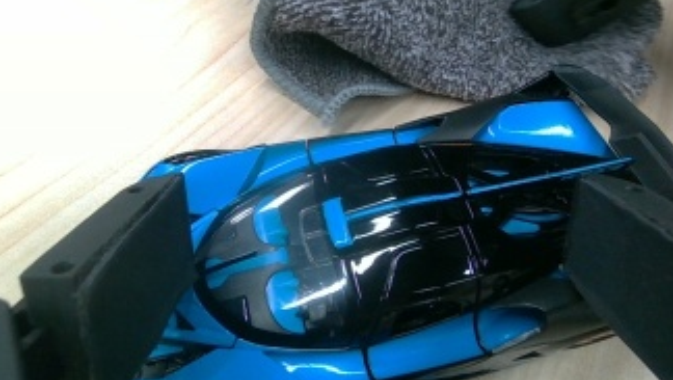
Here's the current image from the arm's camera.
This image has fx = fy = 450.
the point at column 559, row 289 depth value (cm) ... 10
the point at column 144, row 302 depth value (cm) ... 7
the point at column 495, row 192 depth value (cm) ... 10
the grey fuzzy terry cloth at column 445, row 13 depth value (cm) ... 15
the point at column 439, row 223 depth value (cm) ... 10
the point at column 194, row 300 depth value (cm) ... 9
